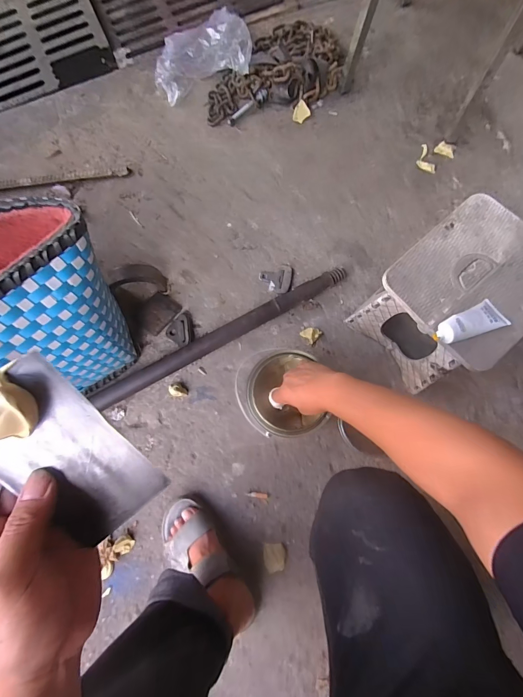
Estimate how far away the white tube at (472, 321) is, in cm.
51.8
